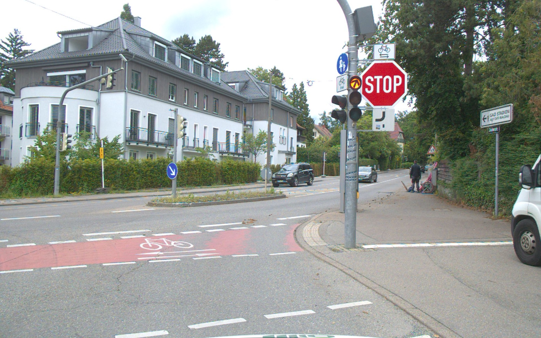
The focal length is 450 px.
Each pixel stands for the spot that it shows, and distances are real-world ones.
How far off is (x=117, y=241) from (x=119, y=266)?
244 cm

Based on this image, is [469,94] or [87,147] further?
[87,147]

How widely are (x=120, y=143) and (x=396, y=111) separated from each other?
97.8 ft

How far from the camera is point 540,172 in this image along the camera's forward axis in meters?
7.21

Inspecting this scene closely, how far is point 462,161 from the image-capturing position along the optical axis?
1759 centimetres

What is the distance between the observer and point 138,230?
10.6 m

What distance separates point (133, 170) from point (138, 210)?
558 inches

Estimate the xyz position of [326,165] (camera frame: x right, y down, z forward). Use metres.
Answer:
(7.29, -0.12, 63.67)

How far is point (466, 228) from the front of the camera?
11.4 meters

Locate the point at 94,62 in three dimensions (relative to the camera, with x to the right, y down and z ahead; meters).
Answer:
(-14.39, -7.90, 36.23)

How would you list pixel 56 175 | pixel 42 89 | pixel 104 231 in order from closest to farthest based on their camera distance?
1. pixel 104 231
2. pixel 56 175
3. pixel 42 89

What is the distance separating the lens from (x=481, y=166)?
52.6 feet

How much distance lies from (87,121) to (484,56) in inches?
1150

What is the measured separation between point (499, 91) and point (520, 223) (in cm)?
966

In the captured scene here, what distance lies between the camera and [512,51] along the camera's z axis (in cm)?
1346

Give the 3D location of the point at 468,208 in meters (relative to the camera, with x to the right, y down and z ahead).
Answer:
(6.71, 1.41, 15.79)

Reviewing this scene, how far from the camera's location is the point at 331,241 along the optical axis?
9578 millimetres

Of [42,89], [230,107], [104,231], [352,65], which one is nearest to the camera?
[352,65]

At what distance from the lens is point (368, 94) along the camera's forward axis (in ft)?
29.3

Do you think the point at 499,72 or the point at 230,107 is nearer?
the point at 499,72

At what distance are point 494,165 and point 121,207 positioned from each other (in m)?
13.0

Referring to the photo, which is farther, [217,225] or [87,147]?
[87,147]

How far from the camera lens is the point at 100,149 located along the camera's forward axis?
32516 mm
